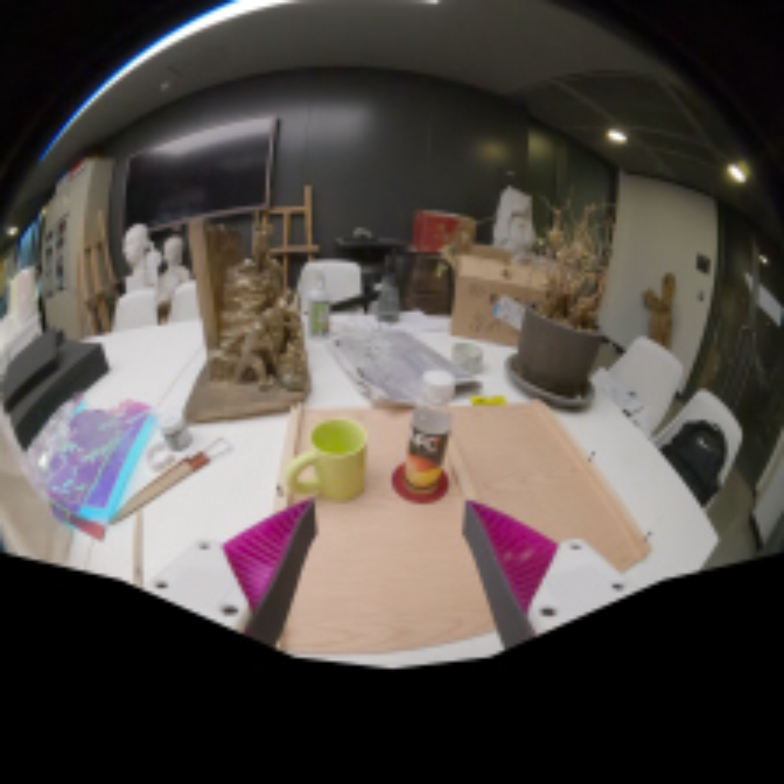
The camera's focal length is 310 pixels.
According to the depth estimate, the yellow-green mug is 0.39 m from the camera.
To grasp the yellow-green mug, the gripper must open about 0.09 m.
